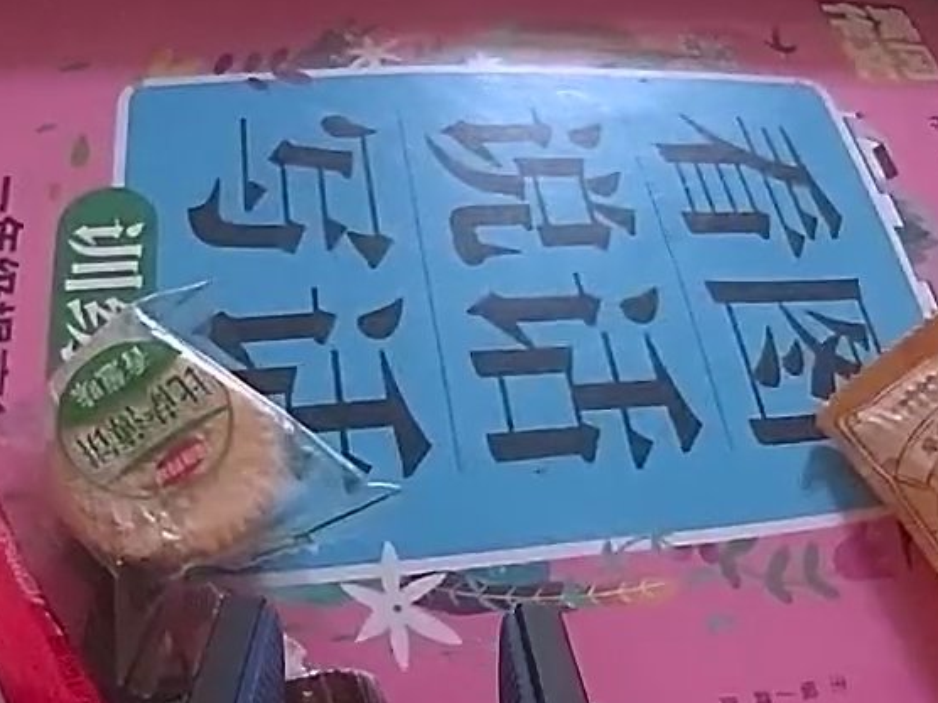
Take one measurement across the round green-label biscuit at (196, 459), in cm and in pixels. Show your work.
True size ≈ 3.4 cm
Opposite edges: (98, 554), (262, 396)
Apparent size = √((262 − 98)² + (554 − 396)²) = 228 px
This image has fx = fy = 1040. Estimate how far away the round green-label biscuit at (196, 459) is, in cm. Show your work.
Distance = focal length × true size / apparent size = 1040 × 3.4 / 228 = 15.5 cm
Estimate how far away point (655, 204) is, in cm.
21.1
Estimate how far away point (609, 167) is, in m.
0.215
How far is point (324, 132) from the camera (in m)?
0.212
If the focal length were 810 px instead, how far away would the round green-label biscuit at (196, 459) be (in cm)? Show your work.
Distance = focal length × true size / apparent size = 810 × 3.4 / 228 = 12.1 cm
